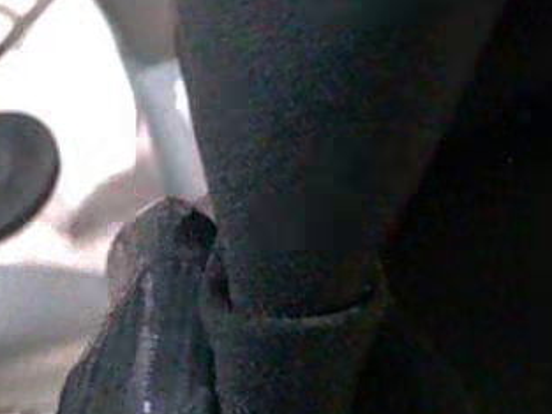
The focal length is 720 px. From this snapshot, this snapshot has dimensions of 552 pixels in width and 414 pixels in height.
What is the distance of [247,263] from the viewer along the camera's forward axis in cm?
5.6

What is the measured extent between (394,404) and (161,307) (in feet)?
0.076

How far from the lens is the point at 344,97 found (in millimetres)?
52

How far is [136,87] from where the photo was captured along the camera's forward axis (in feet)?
2.964

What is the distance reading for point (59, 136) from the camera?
1216 mm

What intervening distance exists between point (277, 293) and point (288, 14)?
0.069 feet

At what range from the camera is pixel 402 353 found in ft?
0.218

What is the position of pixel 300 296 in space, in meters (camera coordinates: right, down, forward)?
(0.002, 0.007, 0.056)

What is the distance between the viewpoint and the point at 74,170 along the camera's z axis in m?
1.167

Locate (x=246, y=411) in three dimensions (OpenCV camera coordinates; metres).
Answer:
(-0.002, 0.016, 0.057)

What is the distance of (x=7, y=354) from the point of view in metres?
0.390

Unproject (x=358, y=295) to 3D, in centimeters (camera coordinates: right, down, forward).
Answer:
(0.6, 0.7, 5.8)

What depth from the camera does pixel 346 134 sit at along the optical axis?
5.3cm

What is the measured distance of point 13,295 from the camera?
0.405 meters
